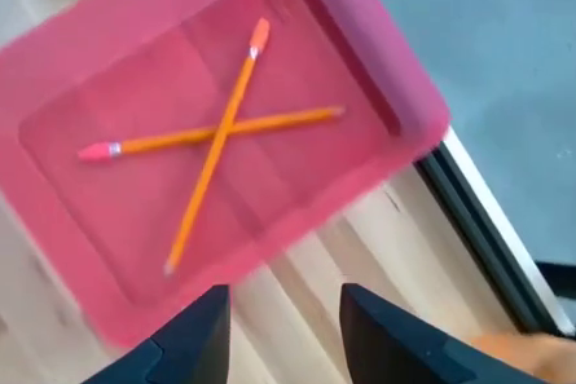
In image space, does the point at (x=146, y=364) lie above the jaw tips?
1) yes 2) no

2) no

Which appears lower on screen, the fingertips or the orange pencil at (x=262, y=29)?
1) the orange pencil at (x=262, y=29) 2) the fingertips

2) the fingertips

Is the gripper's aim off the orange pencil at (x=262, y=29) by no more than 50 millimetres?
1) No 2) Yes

1) No

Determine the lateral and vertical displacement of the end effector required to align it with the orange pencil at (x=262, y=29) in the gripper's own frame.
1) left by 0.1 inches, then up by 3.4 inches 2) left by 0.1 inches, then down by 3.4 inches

1) left by 0.1 inches, then up by 3.4 inches

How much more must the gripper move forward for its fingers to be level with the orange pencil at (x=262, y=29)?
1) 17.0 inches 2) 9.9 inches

2) 9.9 inches

